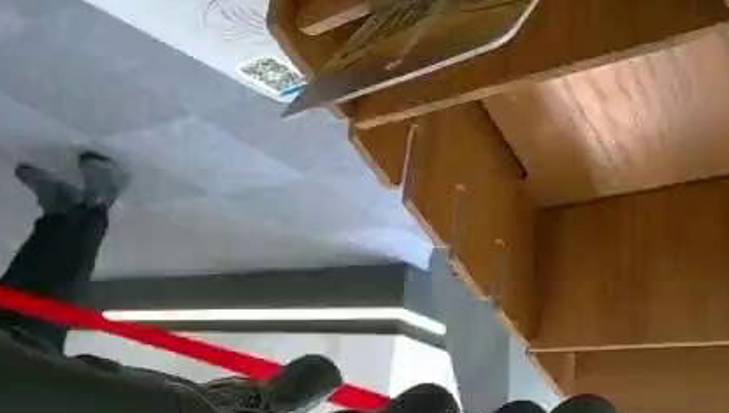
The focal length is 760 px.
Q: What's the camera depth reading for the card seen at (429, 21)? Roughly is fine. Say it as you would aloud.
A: fifteen centimetres
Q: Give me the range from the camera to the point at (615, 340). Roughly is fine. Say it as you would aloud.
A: twenty-three centimetres
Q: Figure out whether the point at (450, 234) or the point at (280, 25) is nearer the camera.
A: the point at (280, 25)
